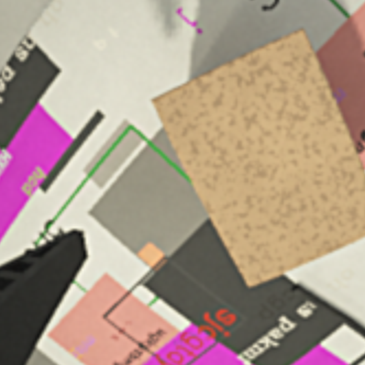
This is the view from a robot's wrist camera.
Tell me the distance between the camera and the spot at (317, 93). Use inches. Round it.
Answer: 5 inches or so.
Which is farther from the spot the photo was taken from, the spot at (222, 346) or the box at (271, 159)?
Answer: The spot at (222, 346) is further.
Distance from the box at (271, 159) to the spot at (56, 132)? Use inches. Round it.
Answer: Roughly 6 inches.
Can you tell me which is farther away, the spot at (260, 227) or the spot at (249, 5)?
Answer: The spot at (249, 5) is the farther one.
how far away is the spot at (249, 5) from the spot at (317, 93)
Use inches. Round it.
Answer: Just about 4 inches.
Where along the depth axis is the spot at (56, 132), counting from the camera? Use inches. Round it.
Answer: Close to 10 inches.
